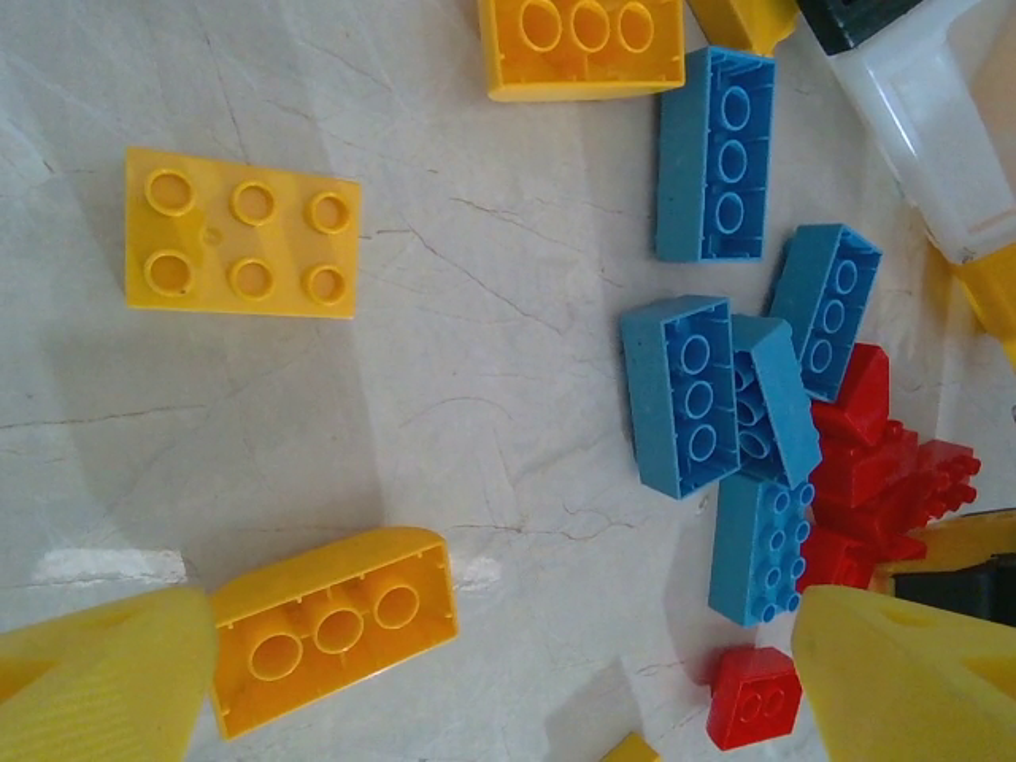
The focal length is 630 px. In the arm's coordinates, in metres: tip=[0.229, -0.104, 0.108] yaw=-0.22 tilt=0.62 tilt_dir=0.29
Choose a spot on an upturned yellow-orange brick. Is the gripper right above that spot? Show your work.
Upturned yellow-orange brick: at (335, 627)
Spot straight below the gripper: (323, 464)
Offset right in the picture: about -0.005 m
Offset up in the picture: about -0.039 m
Picture right, in the arm's axes = (cos(yaw), sin(yaw)) = (cos(-0.22), sin(-0.22)) = (0.976, -0.218)
Picture up, in the arm's axes = (-sin(yaw), cos(yaw)) = (0.218, 0.976)
Move = offset right * picture right + offset up * picture up = -0.005 * (0.976, -0.218) + (-0.039) * (0.218, 0.976) = (-0.013, -0.037) m
New position = tip + move = (0.229, -0.104) + (-0.013, -0.037) = (0.216, -0.141) m
Length of the move = sqrt((-0.013)^2 + (-0.037)^2) = 0.039 m
Lined up (within 0.02 m)? 0.039 >= 0.02, so no
